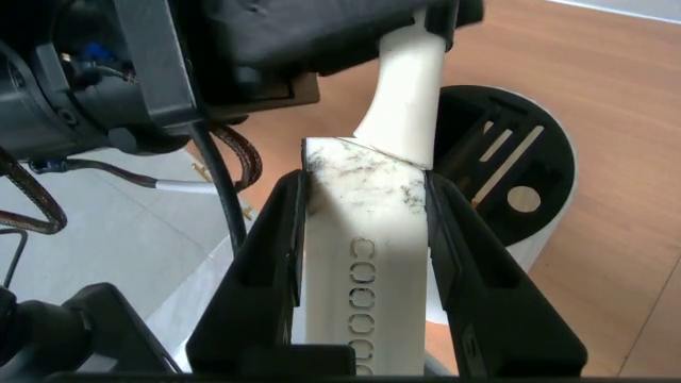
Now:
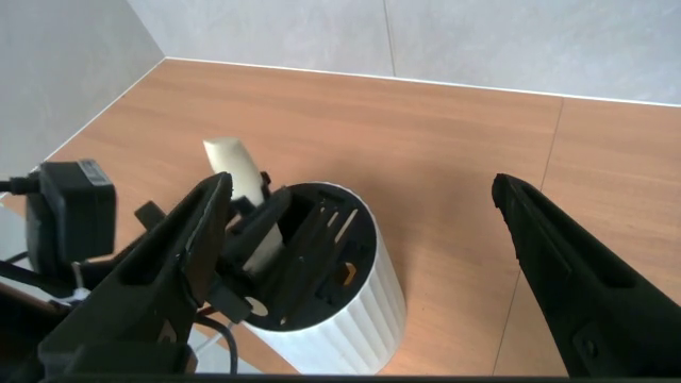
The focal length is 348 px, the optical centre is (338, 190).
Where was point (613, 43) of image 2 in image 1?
out of view
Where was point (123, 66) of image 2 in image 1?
out of view
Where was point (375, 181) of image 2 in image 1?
hidden
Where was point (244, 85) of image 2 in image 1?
out of view
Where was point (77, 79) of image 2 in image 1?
out of view
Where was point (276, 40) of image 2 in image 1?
out of view
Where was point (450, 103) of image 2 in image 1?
[612, 36]
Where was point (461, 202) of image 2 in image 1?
[610, 156]
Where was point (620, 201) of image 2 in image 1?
out of view
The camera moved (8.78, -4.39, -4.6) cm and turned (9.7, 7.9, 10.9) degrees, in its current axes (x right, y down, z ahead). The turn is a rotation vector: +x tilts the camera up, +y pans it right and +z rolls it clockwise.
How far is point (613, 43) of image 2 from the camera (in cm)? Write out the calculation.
In image 1: out of view, so can't triangulate
Estimated depth ≈ 50.3 cm
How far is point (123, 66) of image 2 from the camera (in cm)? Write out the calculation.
In image 1: out of view, so can't triangulate
Estimated depth ≈ 98.8 cm
